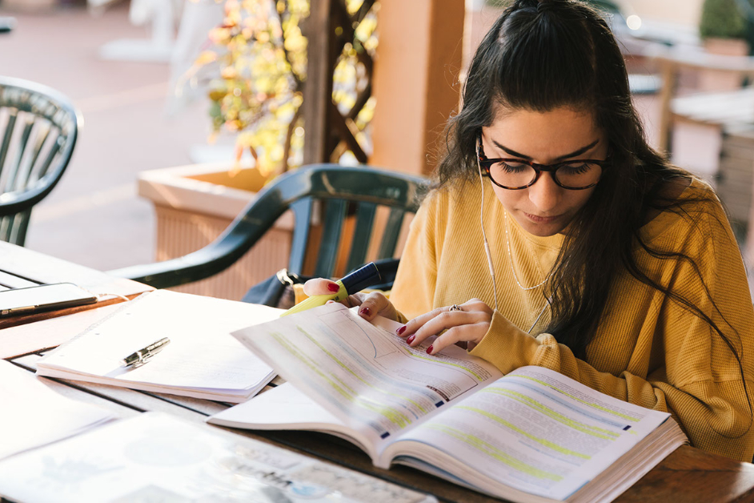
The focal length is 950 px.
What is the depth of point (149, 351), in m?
1.225
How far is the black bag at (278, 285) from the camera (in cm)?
172.9
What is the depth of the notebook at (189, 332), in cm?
124.0
